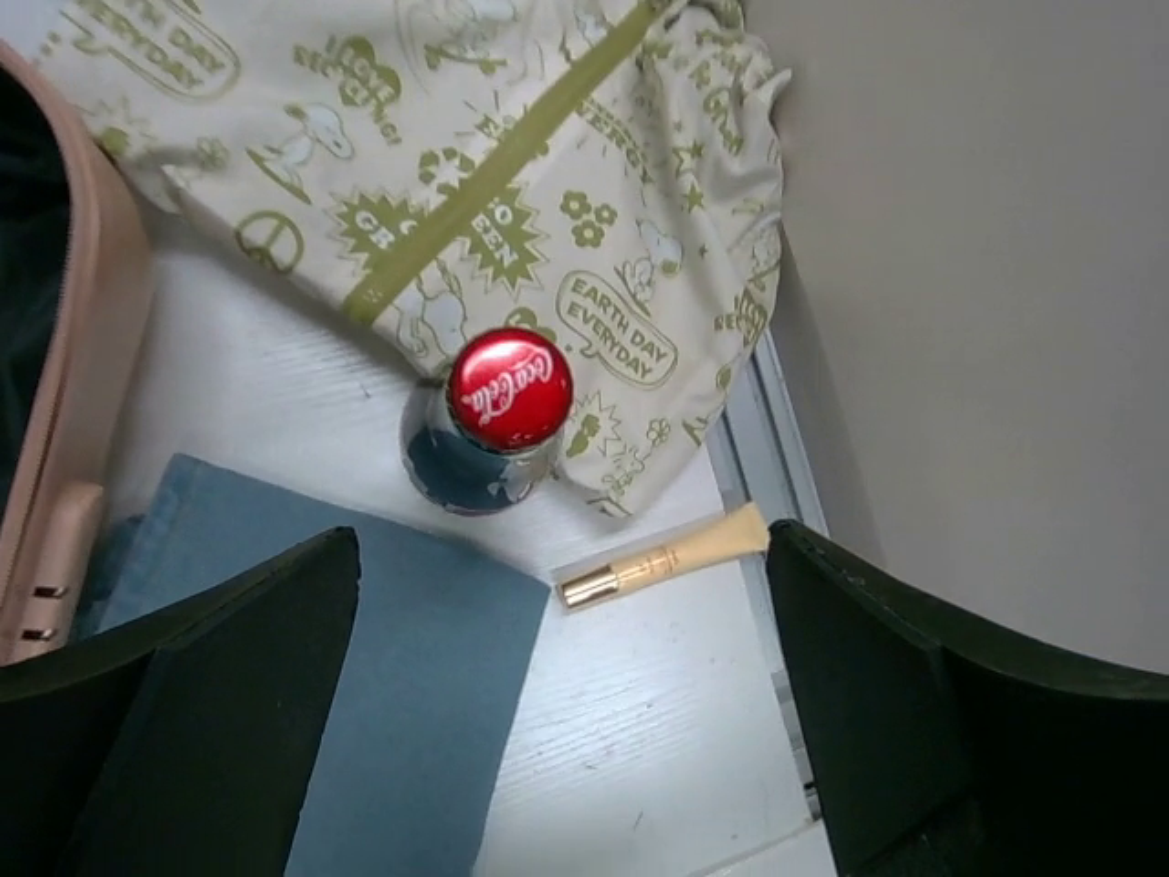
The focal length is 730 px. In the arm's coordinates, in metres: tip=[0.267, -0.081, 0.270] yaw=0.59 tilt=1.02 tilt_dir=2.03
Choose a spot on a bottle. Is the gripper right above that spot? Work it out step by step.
Bottle: pixel (481, 430)
Where the gripper would land: (487, 540)
Error right in the picture ≈ -0.017 m
Error up in the picture ≈ 0.022 m
Picture right, in the arm's axes = (cos(yaw), sin(yaw)) = (cos(0.59), sin(0.59)) = (0.831, 0.556)
Picture up, in the arm's axes = (-sin(yaw), cos(yaw)) = (-0.556, 0.831)
Move = error right × picture right + error up × picture up = -0.017 × (0.831, 0.556) + 0.022 × (-0.556, 0.831) = (-0.026, 0.009) m
New position = tip + move = (0.267, -0.081) + (-0.026, 0.009) = (0.241, -0.072) m
Distance to move = √((-0.026)² + 0.009²) = 0.028 m
Lined up (within 0.02 m)? 0.028 ≥ 0.02, so no
